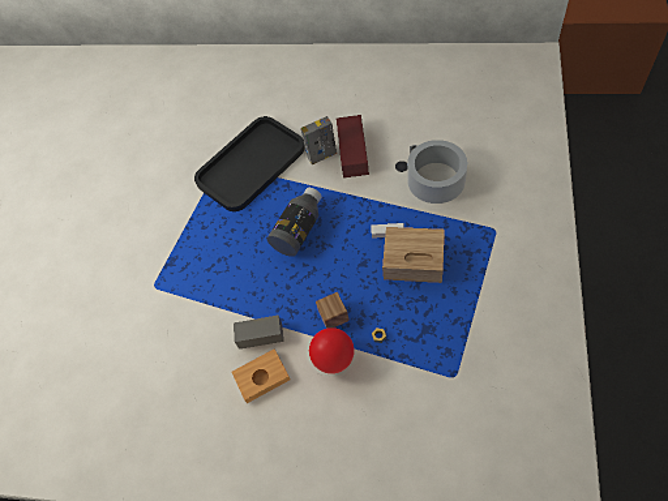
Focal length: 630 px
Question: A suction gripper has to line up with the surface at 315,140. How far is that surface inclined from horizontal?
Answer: approximately 90°

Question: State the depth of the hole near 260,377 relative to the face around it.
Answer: approximately 15 mm

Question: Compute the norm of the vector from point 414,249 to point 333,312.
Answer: approximately 162 mm

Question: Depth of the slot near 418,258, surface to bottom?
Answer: approximately 8 mm

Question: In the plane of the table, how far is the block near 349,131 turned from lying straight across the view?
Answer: approximately 85°

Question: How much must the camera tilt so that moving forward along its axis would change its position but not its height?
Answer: approximately 59°

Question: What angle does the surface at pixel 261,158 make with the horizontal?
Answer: approximately 0°

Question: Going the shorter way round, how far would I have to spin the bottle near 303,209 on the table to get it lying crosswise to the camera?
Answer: approximately 63°

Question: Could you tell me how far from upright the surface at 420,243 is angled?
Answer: approximately 90°

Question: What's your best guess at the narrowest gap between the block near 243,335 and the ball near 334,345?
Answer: approximately 51 mm

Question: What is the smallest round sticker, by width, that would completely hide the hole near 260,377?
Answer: approximately 25 mm

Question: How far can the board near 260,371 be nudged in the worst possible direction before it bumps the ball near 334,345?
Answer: approximately 41 mm

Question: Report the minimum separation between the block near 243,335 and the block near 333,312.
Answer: approximately 60 mm

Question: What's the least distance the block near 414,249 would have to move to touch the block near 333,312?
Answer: approximately 79 mm

